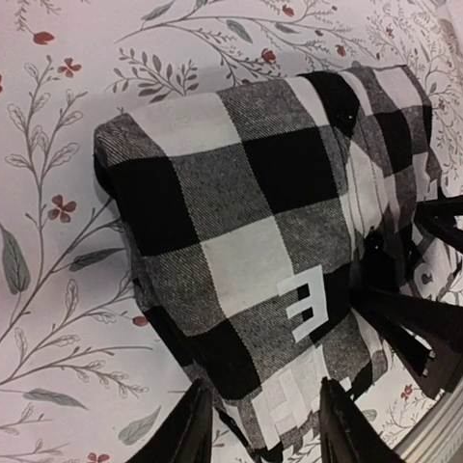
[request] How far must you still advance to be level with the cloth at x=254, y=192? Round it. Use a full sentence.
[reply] In the pointing direction, the distance still to close between the jaws and the cloth at x=254, y=192 is 7 centimetres.
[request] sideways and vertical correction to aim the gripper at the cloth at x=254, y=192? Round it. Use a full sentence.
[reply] Before approaching the cloth at x=254, y=192, the arm must first move 1 centimetre left and 4 centimetres up.
